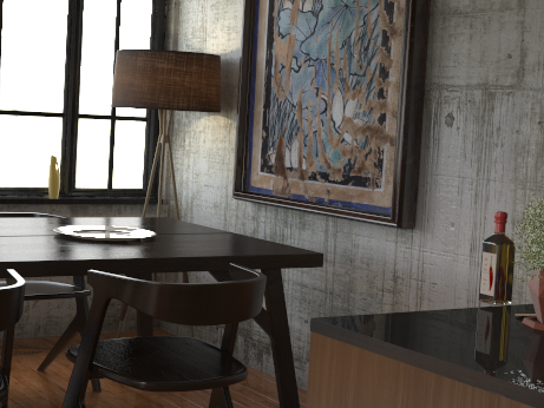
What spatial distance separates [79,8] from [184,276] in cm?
206

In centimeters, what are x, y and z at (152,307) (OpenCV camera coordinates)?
(-47, 40, 408)

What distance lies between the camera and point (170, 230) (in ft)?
19.0

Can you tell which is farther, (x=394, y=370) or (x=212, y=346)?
(x=212, y=346)

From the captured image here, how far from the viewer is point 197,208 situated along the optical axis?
7.55 meters

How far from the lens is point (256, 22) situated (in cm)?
683

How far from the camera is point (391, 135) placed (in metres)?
5.76

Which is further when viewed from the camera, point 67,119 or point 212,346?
point 67,119

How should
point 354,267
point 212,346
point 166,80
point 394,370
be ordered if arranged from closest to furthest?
point 394,370 → point 212,346 → point 354,267 → point 166,80

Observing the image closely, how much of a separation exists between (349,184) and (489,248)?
143 inches

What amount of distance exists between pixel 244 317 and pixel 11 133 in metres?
3.55

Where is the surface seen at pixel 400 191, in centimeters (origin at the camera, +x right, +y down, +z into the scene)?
(68, -7, 560)

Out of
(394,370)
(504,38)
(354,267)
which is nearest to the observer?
(394,370)

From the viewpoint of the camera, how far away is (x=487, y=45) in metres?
5.26

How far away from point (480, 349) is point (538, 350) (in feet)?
0.36

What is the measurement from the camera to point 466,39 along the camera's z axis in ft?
17.6

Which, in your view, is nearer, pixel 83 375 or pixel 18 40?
pixel 83 375

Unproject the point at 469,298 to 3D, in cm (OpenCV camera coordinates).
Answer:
(99, 48, 537)

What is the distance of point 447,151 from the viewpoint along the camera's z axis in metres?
5.49

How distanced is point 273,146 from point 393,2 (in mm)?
1356

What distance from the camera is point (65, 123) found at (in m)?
7.46

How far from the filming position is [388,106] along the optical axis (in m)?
5.77

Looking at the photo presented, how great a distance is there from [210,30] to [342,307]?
7.77 ft
